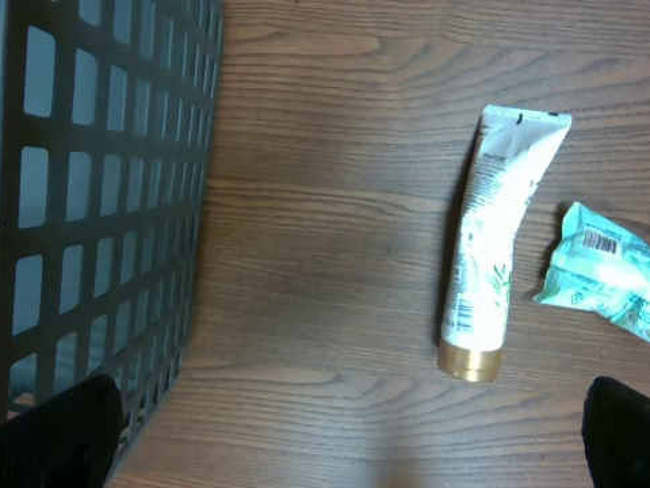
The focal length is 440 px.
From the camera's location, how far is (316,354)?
0.390 meters

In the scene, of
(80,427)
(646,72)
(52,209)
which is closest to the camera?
(80,427)

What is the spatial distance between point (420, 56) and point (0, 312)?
1.055 ft

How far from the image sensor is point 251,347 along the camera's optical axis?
1.298ft

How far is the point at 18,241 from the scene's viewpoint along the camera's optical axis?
5.48 inches

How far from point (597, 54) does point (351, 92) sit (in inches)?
7.68

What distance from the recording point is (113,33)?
178 mm

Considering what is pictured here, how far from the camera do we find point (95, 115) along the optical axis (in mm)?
175

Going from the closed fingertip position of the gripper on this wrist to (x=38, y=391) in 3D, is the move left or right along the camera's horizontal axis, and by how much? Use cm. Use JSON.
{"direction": "left", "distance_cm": 10.7}

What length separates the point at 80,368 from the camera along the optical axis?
19.2 cm

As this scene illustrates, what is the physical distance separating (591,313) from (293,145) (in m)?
0.288

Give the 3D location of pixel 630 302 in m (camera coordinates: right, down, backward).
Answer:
(0.228, 0.044, -0.315)

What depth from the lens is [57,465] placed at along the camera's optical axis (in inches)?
2.79

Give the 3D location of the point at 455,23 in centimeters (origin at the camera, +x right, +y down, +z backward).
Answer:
(10.3, -17.3, -34.0)

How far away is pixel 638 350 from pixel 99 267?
41.0 centimetres

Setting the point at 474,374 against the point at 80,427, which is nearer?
the point at 80,427

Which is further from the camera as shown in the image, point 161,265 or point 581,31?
point 581,31

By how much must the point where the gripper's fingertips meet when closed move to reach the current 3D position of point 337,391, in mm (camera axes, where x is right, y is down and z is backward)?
(8, 97, -298)

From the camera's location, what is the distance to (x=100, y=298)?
0.676ft

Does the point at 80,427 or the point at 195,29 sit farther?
the point at 195,29

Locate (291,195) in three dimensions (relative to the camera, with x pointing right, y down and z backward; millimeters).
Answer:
(-28, -40, -372)

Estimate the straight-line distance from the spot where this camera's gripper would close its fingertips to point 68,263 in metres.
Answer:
0.131

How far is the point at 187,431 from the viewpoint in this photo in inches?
16.30

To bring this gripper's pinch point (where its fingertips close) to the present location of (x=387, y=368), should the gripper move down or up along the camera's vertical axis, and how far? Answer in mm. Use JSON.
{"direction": "down", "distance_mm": 75}

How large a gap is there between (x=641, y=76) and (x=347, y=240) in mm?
266

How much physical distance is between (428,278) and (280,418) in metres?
0.185

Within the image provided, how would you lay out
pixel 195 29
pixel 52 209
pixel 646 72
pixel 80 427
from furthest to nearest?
pixel 646 72 → pixel 195 29 → pixel 52 209 → pixel 80 427
